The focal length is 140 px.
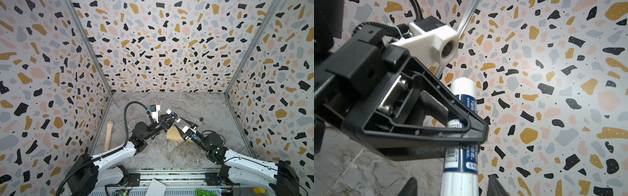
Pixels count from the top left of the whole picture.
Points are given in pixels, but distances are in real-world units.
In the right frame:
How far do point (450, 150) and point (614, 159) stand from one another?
24.22 inches

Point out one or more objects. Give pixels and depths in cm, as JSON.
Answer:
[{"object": "glue stick", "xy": [460, 152], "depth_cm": 9.8}]

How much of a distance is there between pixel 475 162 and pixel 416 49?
11.3 centimetres

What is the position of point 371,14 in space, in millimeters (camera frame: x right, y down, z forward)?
(-390, -305, 523)

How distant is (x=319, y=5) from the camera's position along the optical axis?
0.101 m

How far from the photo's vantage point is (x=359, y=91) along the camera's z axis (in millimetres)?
79

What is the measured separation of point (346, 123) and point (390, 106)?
25 mm

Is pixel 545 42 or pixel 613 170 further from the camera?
pixel 545 42

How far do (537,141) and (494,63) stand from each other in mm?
382

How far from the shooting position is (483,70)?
76.5 centimetres

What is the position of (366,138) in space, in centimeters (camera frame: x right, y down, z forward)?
(-6.1, 2.3, 7.7)

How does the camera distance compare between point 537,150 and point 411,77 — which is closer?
point 411,77

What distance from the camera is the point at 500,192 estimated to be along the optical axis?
78 millimetres

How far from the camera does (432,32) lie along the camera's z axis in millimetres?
149

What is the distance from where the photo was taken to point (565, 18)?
2.135 feet

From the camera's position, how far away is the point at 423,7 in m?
0.666

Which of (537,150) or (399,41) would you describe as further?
(537,150)

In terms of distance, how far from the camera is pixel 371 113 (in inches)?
3.15
